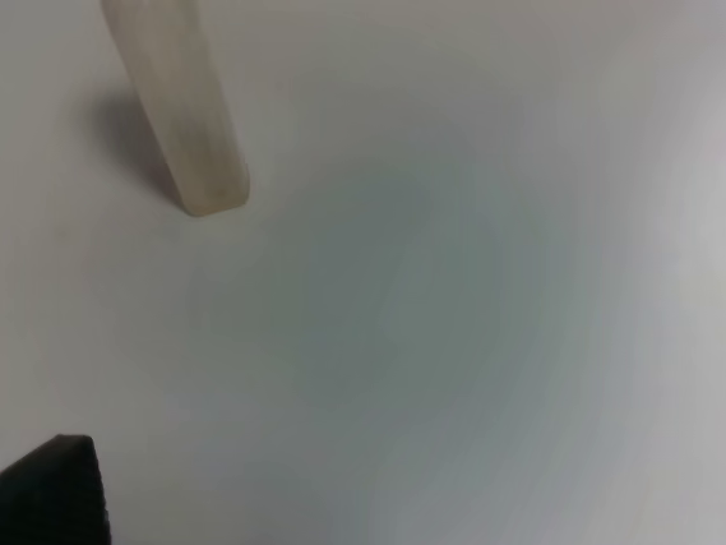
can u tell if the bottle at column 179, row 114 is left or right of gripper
For the bottle at column 179, row 114, it's left.
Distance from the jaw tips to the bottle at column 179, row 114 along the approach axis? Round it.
Around 33 cm forward.
